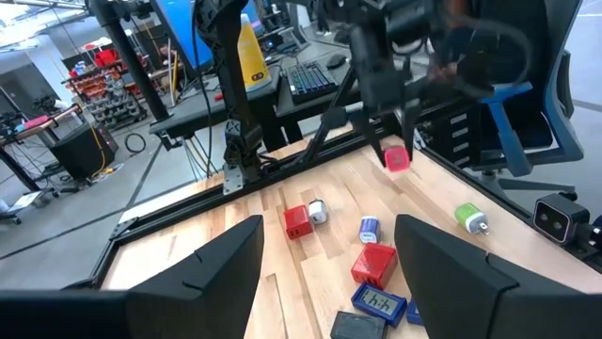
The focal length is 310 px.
Give me the position of the red charger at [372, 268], taking the gripper's closed fingertip point as the reference, in m along the camera axes (x right, y down, z forward). -> 0.083, 0.111, 0.300
